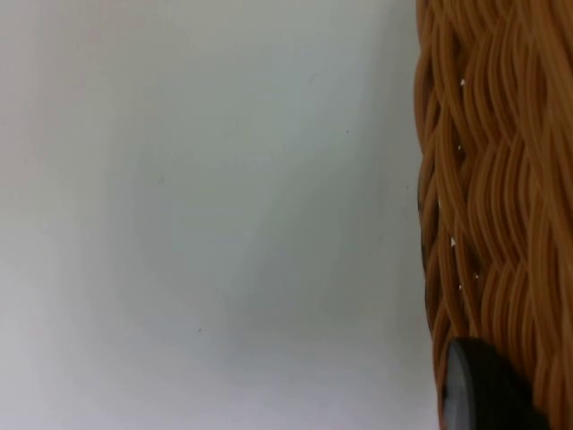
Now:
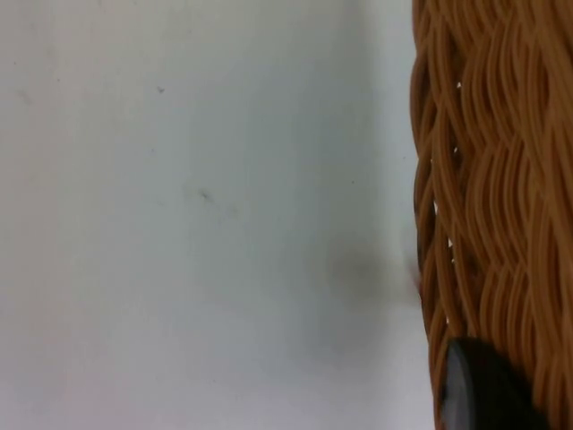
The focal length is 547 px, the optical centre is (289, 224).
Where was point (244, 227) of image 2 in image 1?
hidden
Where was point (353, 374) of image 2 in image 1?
out of view
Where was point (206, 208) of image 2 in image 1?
hidden
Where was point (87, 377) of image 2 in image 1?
out of view
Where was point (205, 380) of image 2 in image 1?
out of view
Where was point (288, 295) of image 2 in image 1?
out of view
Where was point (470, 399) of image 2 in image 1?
on the gripper
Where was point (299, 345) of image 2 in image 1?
out of view
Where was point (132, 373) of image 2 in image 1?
out of view
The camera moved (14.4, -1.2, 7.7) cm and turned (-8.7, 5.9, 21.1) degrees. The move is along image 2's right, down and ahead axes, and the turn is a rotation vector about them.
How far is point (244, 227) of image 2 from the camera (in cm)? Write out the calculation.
Same point in image 1: hidden, so can't triangulate
Estimated depth ≈ 30.9 cm
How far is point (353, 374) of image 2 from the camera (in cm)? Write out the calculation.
Same point in image 1: out of view, so can't triangulate
Estimated depth ≈ 33.3 cm
